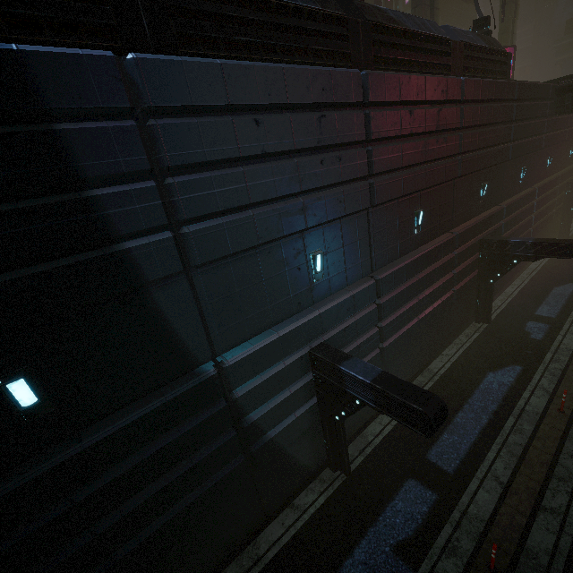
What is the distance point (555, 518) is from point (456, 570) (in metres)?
3.17

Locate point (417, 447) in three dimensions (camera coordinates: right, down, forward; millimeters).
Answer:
(4668, 5719, 10195)

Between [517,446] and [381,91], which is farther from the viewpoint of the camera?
[517,446]

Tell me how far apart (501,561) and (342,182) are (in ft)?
34.2

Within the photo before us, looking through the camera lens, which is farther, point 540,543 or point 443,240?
point 443,240

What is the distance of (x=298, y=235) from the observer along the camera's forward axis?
757cm

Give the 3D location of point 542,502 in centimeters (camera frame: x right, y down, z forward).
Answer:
(721, 610, 808)

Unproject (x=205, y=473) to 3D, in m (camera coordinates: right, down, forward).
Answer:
(-1.94, 4.47, 6.87)

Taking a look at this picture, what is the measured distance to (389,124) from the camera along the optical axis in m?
8.66

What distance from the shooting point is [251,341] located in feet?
24.2

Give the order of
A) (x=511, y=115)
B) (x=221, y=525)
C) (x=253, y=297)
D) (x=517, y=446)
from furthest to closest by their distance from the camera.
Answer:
(x=511, y=115) → (x=517, y=446) → (x=221, y=525) → (x=253, y=297)

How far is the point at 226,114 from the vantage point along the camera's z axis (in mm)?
5816

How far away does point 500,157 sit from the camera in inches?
570

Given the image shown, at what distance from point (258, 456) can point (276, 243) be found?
5.77 metres

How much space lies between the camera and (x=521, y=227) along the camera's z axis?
61.6ft

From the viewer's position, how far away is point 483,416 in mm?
10844

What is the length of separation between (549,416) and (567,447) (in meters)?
1.20

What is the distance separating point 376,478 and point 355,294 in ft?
20.2

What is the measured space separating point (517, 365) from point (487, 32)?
16.9 meters

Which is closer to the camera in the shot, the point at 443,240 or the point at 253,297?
the point at 253,297

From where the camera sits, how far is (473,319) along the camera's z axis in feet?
55.2

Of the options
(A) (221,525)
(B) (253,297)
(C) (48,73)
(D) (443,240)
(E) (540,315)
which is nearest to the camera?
(C) (48,73)

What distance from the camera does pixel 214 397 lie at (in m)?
6.63
